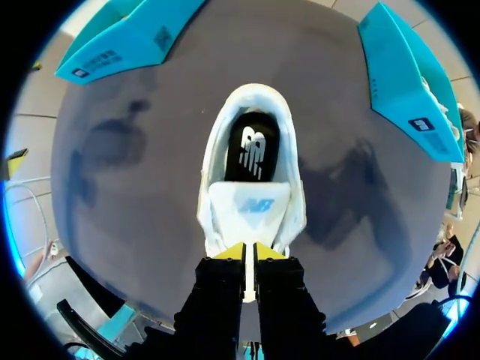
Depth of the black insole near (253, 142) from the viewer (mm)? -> approx. 179 mm
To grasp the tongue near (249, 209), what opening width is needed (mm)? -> approx. 55 mm
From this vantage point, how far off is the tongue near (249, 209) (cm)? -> approx. 12.2 cm
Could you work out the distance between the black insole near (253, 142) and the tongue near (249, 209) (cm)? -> approx. 8.8 cm
